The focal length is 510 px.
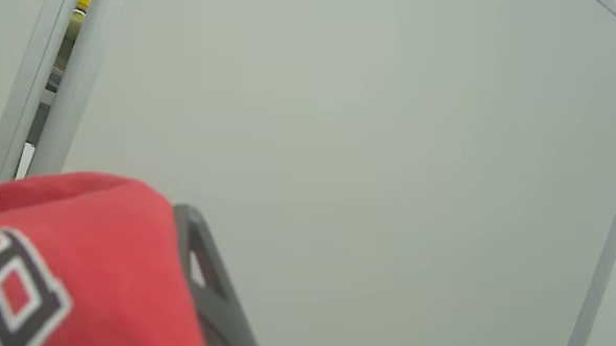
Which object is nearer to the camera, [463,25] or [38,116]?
[38,116]

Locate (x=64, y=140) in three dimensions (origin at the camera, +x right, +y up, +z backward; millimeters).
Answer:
(-264, 38, -518)

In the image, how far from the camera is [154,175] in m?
0.577

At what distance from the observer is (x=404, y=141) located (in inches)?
30.99

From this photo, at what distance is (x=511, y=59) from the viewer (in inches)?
34.77

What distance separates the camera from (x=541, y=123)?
947mm

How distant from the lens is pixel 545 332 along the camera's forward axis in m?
1.048

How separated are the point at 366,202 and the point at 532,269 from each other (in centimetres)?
39.8

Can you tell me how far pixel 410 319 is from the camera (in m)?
0.844

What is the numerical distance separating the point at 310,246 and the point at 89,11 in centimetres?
41.5

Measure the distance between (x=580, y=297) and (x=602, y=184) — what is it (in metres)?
0.214

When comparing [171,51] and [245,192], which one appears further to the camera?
[245,192]

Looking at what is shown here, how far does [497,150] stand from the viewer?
2.944 ft

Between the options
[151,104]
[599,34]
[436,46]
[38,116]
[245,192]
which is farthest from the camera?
[599,34]

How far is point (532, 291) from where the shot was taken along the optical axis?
1.004 meters

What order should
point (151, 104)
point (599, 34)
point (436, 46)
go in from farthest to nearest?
1. point (599, 34)
2. point (436, 46)
3. point (151, 104)

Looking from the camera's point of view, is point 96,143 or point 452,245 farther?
point 452,245

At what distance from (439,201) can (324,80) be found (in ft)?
0.917

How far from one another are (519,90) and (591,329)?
48.4 cm

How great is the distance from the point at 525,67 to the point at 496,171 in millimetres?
167

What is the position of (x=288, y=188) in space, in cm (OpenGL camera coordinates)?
(-2.8, -2.0, -69.0)

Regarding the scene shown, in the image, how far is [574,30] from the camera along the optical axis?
96.1cm

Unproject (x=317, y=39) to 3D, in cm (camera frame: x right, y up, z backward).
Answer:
(0.8, 17.0, -68.0)
